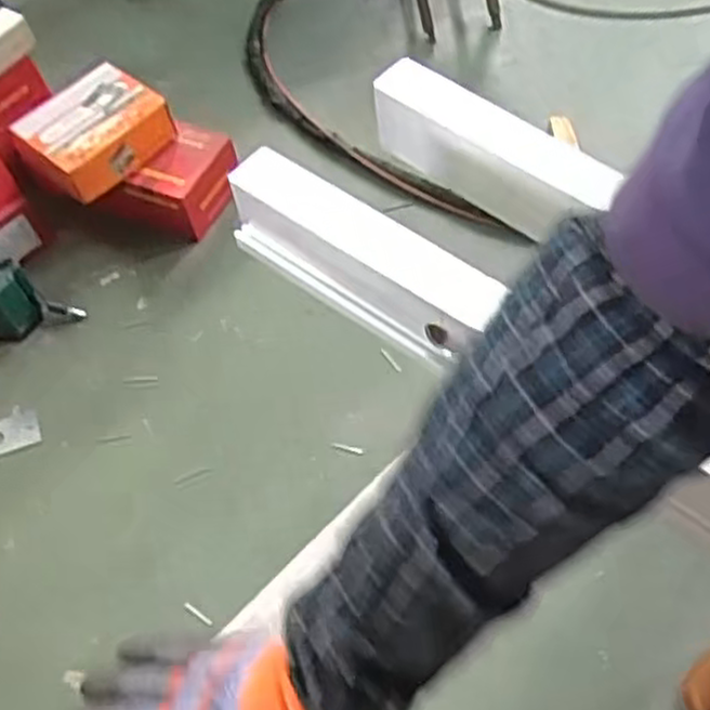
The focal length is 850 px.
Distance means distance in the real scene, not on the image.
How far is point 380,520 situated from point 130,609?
2.557ft

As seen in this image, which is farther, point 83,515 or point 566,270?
point 83,515

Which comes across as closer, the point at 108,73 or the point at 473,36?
the point at 108,73

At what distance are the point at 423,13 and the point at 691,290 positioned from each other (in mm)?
1508

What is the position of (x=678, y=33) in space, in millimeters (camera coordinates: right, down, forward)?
(594, -590, 1540)

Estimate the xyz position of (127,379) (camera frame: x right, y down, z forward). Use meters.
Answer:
(-0.339, 0.037, 1.290)

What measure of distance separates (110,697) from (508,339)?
1.149ft

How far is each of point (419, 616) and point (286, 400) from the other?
88.0cm

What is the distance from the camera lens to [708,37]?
60.84 inches

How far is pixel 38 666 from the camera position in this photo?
1.051m

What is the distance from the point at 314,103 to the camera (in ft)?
5.062

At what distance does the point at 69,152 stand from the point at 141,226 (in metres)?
0.192

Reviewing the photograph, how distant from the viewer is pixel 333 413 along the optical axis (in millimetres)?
1232

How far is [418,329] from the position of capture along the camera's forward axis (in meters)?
0.601

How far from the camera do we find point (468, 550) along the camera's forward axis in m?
0.363

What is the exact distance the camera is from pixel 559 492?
0.330 metres

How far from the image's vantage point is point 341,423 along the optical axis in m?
1.221

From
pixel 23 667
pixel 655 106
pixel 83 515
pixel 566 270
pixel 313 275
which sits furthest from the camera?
pixel 655 106

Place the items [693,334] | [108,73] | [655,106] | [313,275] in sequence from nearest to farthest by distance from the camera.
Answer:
1. [693,334]
2. [313,275]
3. [108,73]
4. [655,106]

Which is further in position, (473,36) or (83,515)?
(473,36)

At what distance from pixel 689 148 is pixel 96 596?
1.035 meters

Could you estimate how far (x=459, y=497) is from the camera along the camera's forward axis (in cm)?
34.9

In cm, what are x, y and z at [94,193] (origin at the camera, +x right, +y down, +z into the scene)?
(-39.7, -24.7, 133.4)
